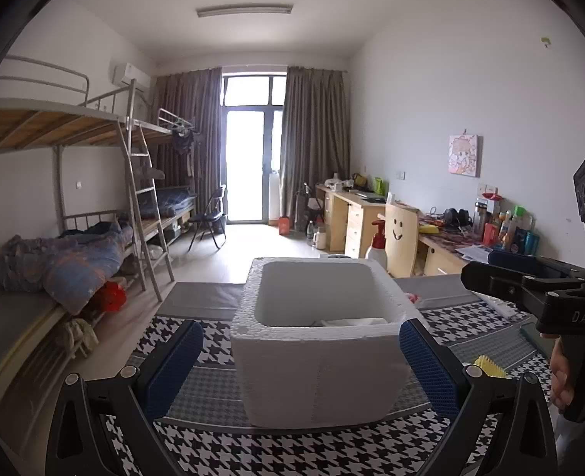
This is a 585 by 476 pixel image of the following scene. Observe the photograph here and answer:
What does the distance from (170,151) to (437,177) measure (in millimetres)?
3759

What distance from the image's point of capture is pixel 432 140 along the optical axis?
164.7 centimetres

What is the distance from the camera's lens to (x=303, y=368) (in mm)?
181

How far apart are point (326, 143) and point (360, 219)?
2.221 m

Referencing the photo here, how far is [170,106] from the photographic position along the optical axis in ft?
10.376

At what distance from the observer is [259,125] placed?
3.649m

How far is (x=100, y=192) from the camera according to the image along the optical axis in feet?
7.254

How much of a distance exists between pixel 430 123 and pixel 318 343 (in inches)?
84.97

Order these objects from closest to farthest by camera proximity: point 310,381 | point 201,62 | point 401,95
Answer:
point 310,381 → point 401,95 → point 201,62

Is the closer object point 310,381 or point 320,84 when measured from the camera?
point 310,381

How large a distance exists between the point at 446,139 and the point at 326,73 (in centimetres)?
277.5

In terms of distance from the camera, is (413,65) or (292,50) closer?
(413,65)

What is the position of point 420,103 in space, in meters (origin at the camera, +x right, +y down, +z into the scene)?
(1.168, -1.272, 1.725)

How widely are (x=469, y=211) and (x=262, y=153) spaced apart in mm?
3264

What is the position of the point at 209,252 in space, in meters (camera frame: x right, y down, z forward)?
(-1.020, 0.165, 2.796)

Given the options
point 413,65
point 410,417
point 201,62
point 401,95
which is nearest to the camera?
point 410,417

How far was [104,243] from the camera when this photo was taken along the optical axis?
3.730 ft

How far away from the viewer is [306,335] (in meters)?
0.178

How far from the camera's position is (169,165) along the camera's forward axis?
3.455 meters

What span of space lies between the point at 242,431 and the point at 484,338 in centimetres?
48.6

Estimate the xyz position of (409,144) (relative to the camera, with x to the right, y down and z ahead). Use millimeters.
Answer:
(1132, -932, 2011)

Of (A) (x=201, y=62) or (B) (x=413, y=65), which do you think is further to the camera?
(A) (x=201, y=62)

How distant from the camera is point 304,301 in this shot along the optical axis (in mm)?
331
